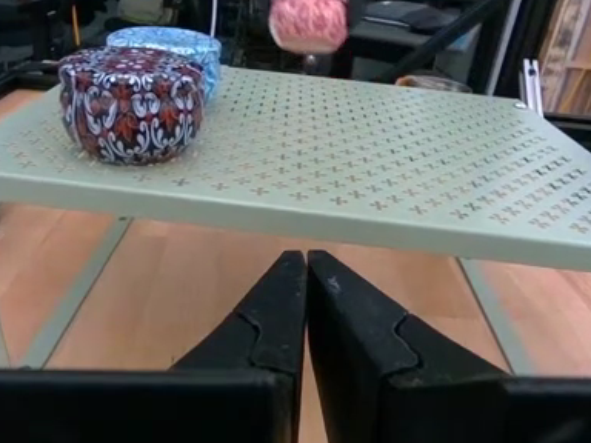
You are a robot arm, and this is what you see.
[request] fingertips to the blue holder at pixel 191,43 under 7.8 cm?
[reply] Nope.
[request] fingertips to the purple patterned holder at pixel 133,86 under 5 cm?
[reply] Nope.
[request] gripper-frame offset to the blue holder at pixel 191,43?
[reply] Left: 4.3 cm, then up: 3.6 cm, then forward: 16.3 cm.
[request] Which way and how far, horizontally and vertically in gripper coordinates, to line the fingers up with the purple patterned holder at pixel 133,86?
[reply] Left: 5.5 cm, then up: 2.7 cm.
